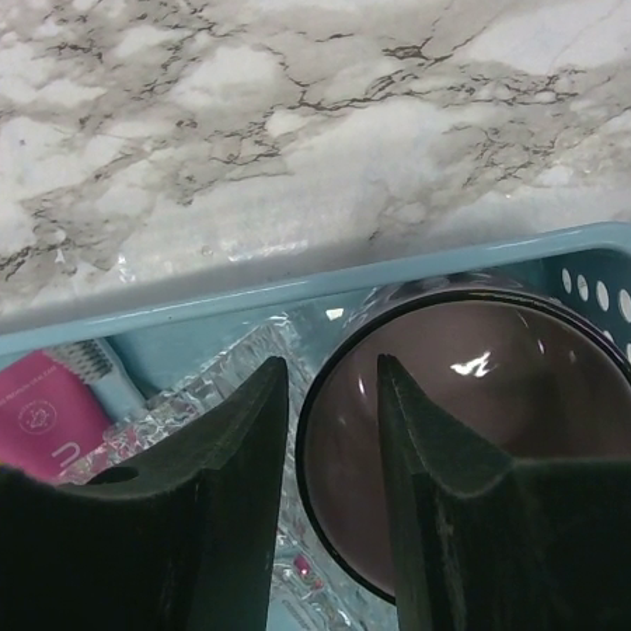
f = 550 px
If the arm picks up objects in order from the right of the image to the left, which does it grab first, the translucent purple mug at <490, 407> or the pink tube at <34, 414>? the translucent purple mug
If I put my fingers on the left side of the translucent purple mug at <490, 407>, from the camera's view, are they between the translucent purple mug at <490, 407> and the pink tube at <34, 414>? yes
